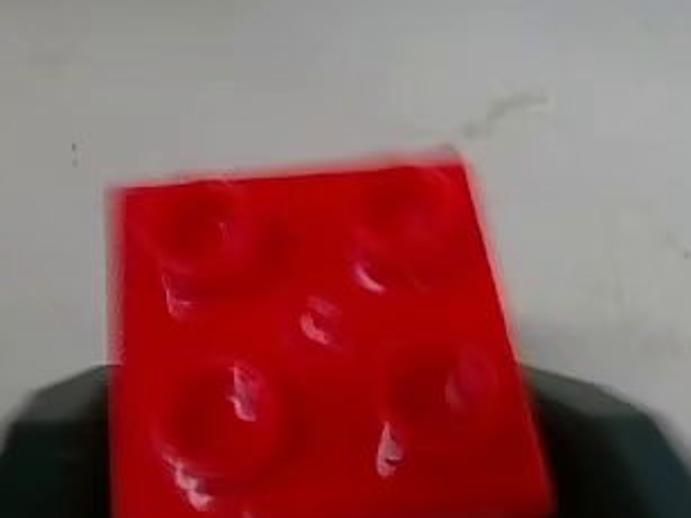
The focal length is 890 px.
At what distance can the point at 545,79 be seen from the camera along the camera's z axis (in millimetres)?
134

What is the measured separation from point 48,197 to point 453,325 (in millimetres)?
60

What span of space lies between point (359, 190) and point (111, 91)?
0.180 feet

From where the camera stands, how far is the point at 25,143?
0.386 ft

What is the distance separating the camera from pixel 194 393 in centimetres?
7.4

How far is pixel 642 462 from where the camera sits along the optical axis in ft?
0.263

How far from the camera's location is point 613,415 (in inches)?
3.40

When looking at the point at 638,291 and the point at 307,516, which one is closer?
the point at 307,516

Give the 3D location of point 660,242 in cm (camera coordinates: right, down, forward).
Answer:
(4.0, -0.2, 12.0)

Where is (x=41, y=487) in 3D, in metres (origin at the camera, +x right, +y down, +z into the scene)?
(-0.026, 0.020, 0.074)

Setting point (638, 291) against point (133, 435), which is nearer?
point (133, 435)

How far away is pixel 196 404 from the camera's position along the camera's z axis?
74 mm

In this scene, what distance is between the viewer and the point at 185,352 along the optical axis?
7.6 cm

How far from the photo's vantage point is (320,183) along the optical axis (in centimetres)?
8.5

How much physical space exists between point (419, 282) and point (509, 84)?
0.198 feet

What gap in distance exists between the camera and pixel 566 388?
0.094 metres

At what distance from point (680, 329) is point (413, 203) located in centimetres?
4.5

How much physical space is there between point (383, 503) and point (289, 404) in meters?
0.011

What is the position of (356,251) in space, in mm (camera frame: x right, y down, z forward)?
(1, -1, 81)
